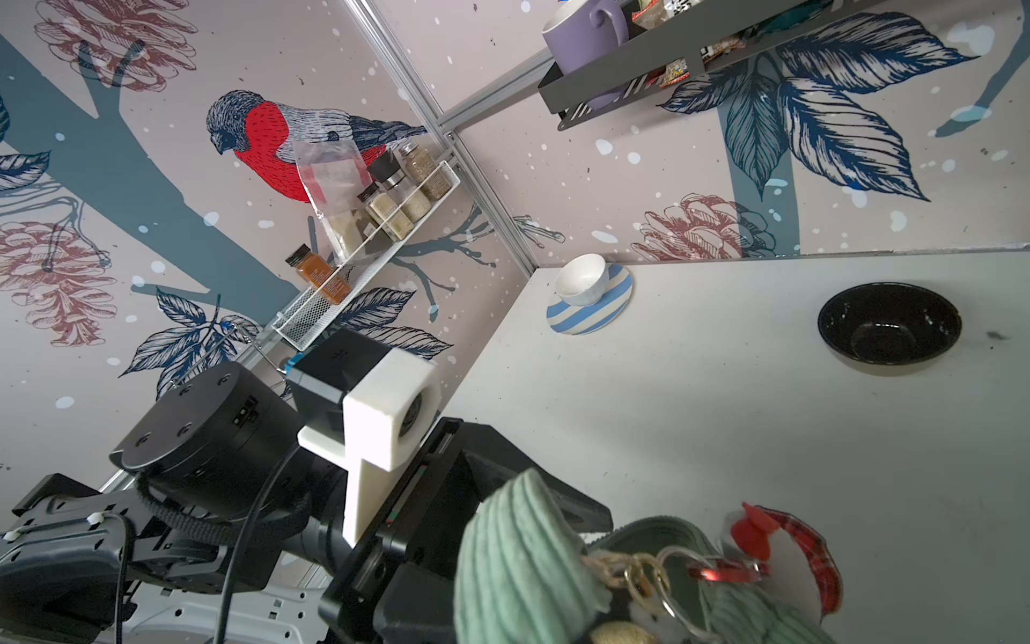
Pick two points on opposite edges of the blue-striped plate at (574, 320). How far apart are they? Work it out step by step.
Real size ~ 19.6 cm
Edges: (550, 325), (633, 281)
Apparent size = sqrt((633 - 550)**2 + (325 - 281)**2) = 94 px
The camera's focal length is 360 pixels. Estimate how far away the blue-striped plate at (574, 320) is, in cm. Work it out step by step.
Depth = focal length * real size / apparent size = 360 * 19.6 / 94 = 75.1 cm
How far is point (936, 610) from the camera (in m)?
0.30
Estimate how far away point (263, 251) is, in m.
0.65
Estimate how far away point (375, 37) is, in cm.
72.5
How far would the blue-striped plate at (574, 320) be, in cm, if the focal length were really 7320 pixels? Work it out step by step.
Depth = focal length * real size / apparent size = 7320 * 19.6 / 94 = 1526.3 cm
